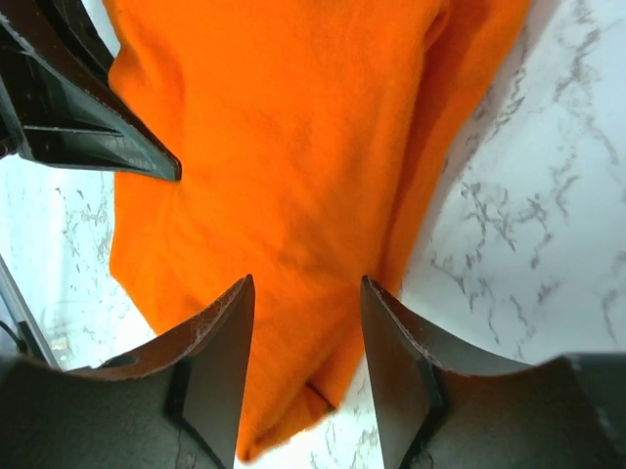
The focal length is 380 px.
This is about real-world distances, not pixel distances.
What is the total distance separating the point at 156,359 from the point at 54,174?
0.42m

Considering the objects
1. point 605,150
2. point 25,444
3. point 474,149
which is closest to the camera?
point 25,444

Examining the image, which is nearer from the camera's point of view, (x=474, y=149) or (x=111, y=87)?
(x=474, y=149)

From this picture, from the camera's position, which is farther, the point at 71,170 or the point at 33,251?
the point at 33,251

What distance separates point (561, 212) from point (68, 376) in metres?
0.13

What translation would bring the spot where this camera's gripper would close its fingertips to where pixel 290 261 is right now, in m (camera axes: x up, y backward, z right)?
(0.009, -0.028, -0.008)

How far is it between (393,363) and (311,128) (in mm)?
104

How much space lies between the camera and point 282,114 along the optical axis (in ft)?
0.55

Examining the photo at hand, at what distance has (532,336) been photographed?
12.6 centimetres

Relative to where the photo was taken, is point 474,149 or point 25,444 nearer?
point 25,444

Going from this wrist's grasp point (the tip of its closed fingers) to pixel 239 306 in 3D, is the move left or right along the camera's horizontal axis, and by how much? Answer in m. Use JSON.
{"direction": "left", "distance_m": 0.020}

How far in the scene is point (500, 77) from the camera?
120 millimetres

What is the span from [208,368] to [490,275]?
0.324 feet

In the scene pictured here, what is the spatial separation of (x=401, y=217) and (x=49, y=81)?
19.0 centimetres

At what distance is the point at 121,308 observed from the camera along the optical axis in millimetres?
349

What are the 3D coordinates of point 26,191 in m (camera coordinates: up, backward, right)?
(0.058, -0.492, -0.370)

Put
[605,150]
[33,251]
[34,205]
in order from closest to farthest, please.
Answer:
[605,150] → [34,205] → [33,251]

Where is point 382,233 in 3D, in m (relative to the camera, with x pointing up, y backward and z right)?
(0.001, -0.150, 0.028)

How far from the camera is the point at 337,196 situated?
158mm

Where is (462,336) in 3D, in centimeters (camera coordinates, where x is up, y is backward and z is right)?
(-3.8, -14.2, 5.6)

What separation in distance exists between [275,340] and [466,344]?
115 millimetres

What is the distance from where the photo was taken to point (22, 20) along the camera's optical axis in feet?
0.55

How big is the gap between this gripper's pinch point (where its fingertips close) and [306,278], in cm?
2.5

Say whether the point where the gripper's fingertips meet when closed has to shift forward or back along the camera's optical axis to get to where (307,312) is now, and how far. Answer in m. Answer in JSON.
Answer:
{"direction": "forward", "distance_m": 0.026}

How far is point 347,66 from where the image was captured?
0.14m

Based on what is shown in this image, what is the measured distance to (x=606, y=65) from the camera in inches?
4.05

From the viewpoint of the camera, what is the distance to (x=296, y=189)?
0.17 metres
